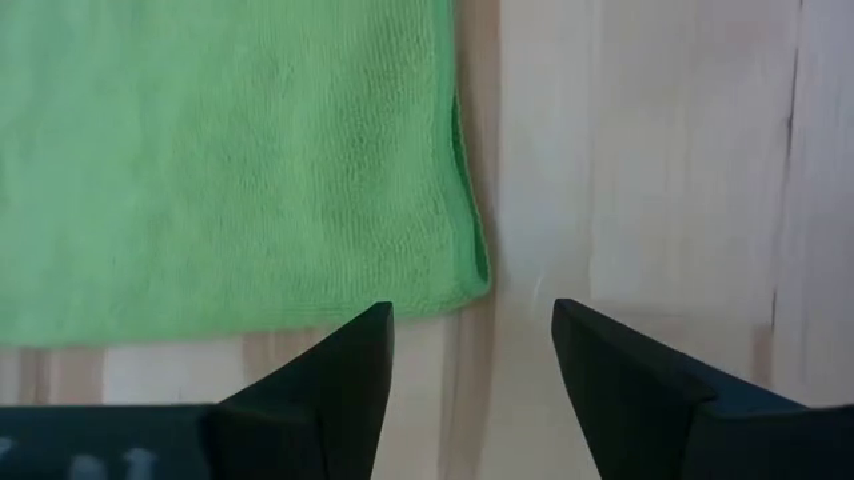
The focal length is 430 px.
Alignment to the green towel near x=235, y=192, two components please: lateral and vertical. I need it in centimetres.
left 8.4; up 1.8
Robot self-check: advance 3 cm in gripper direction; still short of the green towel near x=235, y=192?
Yes.
